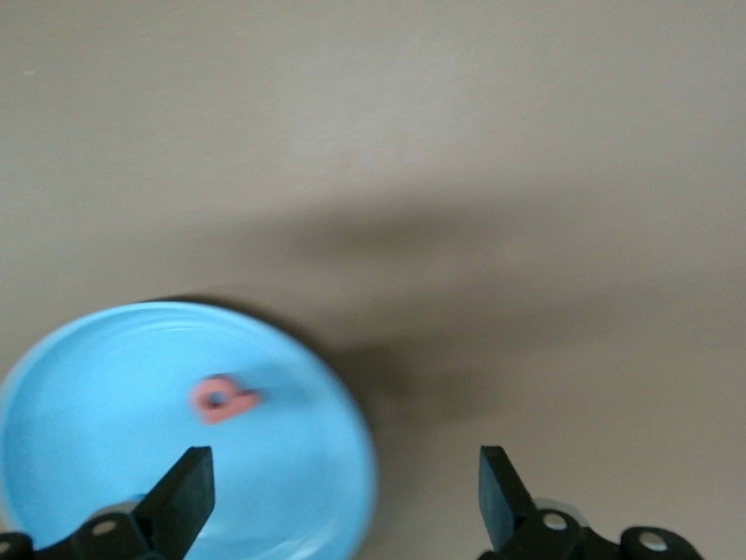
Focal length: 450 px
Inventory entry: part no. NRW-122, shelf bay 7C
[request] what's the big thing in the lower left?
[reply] It's a round blue plate.
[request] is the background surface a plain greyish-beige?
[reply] Yes, plain greyish-beige.
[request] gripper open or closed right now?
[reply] The gripper is open.
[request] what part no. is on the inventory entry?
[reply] The part number is NRW-122.
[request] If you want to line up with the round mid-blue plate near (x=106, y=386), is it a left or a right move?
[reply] left
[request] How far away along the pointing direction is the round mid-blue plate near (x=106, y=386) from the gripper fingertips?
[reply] 8.0 cm
